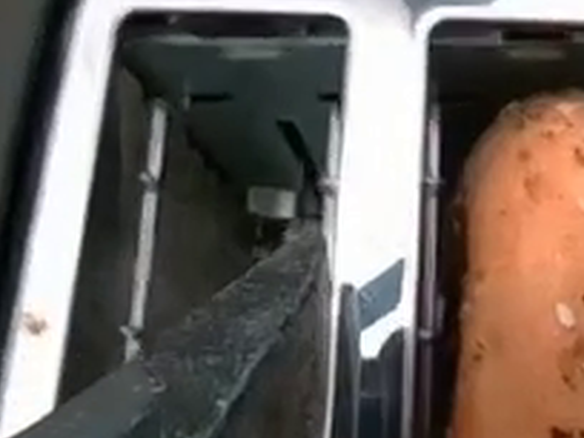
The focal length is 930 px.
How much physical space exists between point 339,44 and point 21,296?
5.5 centimetres

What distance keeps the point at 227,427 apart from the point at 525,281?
0.060 metres

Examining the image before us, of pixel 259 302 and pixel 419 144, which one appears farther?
pixel 419 144

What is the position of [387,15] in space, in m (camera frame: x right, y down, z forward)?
(0.013, -0.028, 0.125)

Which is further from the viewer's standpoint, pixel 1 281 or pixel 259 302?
pixel 1 281

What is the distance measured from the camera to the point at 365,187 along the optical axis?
0.119 metres

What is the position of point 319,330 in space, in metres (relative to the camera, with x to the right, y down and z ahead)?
(0.003, 0.011, 0.092)

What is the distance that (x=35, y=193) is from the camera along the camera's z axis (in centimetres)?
13.4

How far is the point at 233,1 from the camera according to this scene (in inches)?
5.13

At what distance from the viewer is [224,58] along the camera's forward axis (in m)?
0.144

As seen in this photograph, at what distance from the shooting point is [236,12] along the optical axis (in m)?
0.131

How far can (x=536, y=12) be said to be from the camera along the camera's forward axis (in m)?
0.121

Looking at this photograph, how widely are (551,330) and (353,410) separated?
26mm

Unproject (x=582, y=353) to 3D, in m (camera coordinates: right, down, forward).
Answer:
(0.036, 0.016, 0.112)

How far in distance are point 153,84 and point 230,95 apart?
0.047 feet

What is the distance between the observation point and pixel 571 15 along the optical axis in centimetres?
12.0

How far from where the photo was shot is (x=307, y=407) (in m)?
0.090

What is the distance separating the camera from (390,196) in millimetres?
118

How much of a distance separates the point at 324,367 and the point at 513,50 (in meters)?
0.052

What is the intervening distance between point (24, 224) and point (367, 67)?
0.170ft
